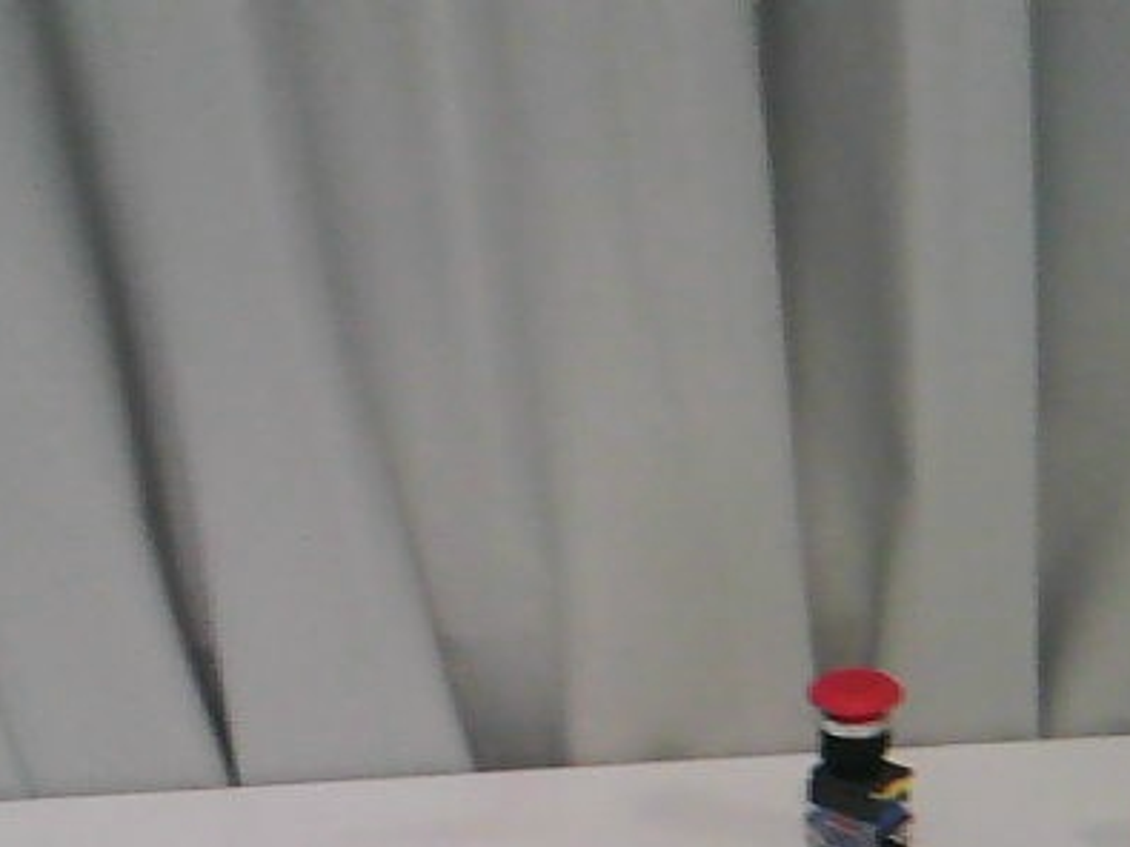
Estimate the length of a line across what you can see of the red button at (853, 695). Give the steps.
Actual size ≈ 3.6 cm
Endpoints: (811, 695), (902, 695)
Apparent size = 902 - 811 = 91 px
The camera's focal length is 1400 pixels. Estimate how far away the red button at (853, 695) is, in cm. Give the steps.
Distance from the camera = focal length * actual size / apparent size = 1400 * 3.6 / 91 = 55.4 cm
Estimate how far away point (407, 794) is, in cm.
66.2
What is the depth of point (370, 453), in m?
0.618
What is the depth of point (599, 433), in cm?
61.5
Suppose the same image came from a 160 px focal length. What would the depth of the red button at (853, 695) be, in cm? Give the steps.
Distance from the camera = focal length * actual size / apparent size = 160 * 3.6 / 91 = 6.3 cm
